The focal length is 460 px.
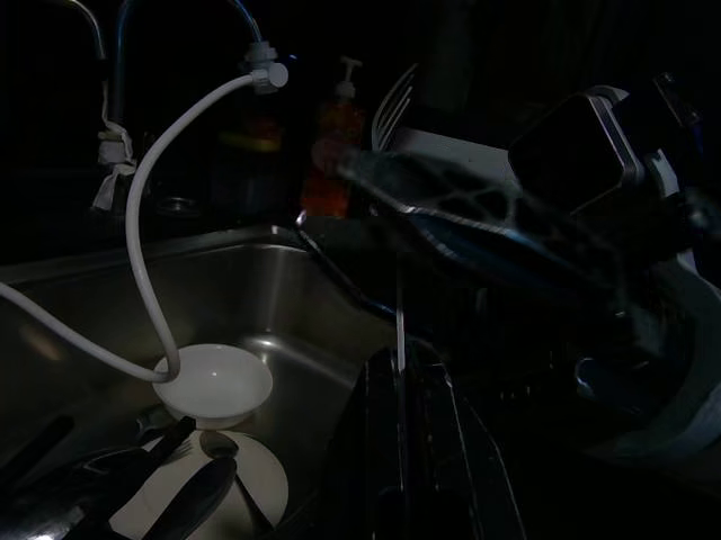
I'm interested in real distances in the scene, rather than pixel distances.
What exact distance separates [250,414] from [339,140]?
44.8 cm

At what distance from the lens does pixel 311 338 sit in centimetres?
70.6

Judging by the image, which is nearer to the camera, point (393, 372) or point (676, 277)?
point (393, 372)

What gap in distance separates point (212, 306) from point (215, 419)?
16.1 centimetres

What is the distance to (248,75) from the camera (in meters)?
0.519

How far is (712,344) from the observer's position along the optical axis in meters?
0.122

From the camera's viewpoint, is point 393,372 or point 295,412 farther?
point 295,412

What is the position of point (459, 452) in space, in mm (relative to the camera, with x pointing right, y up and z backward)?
(16, -30, -72)

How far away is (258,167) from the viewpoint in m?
0.701

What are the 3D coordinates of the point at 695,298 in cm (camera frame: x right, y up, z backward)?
(9.3, -0.9, -12.5)

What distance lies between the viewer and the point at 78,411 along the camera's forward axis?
0.483 meters

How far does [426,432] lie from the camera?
0.076 m

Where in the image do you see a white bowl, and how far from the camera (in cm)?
(215, 384), 57.4 cm

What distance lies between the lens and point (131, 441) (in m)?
0.491

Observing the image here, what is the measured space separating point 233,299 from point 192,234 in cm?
11.4

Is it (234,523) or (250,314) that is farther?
(250,314)

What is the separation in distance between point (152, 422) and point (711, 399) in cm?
54.7

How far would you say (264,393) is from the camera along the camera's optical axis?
1.925ft
